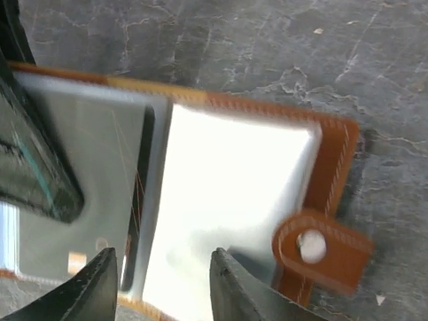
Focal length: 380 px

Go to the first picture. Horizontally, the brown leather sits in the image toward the right.
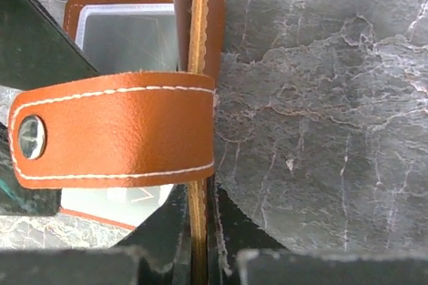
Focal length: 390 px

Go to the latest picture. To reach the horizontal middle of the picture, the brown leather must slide right.
